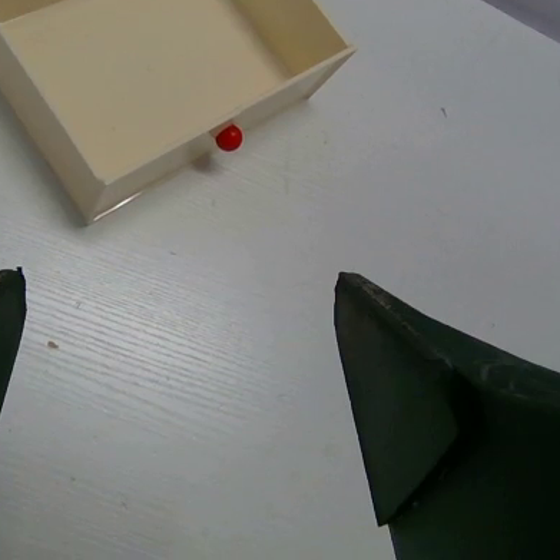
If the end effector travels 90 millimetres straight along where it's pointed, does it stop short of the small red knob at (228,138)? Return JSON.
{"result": true}
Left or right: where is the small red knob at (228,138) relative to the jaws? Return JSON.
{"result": "right"}
